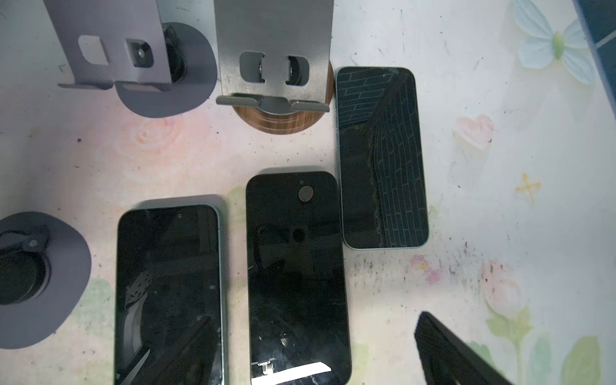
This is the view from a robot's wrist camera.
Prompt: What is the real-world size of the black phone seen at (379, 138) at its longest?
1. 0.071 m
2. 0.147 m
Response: 2.

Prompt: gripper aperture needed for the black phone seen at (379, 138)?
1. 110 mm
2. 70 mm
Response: 2.

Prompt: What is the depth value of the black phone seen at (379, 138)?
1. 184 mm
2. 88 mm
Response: 1.

